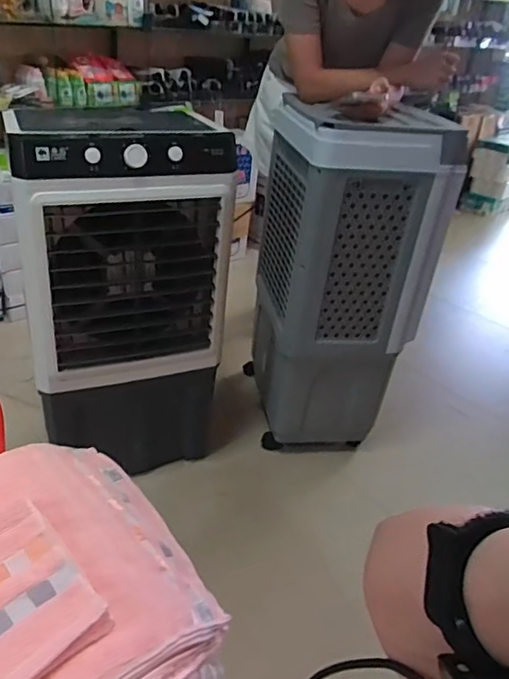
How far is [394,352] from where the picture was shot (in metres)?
1.317

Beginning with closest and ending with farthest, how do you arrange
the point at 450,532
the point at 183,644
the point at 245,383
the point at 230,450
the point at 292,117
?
1. the point at 450,532
2. the point at 183,644
3. the point at 292,117
4. the point at 230,450
5. the point at 245,383

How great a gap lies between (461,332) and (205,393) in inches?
48.67

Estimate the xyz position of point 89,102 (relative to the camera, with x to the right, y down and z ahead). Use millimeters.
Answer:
(-585, -842, 1811)

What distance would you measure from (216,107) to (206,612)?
197.6 cm

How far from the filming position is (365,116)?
1.059 metres

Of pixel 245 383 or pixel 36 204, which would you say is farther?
pixel 245 383

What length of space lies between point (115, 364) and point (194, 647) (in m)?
0.646

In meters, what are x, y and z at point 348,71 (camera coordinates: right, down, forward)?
(0.227, -0.655, 1.294)

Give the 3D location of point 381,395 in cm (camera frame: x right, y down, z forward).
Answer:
(32.7, 14.2, 142.4)

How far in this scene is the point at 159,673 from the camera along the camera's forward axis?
576 millimetres

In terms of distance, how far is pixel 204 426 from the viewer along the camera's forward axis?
1.361m

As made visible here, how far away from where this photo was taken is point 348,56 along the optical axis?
1.261m

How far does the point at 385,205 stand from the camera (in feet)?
3.705

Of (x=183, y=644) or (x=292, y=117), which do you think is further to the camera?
(x=292, y=117)

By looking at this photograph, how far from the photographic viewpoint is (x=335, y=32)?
4.002ft

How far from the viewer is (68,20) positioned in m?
1.665

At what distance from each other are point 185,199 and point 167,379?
0.433 m

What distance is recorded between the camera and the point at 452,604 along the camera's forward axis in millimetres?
210

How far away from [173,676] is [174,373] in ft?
2.320

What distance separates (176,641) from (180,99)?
1.958 meters

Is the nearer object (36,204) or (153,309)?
(36,204)

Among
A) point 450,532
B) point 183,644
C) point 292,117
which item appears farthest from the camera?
point 292,117
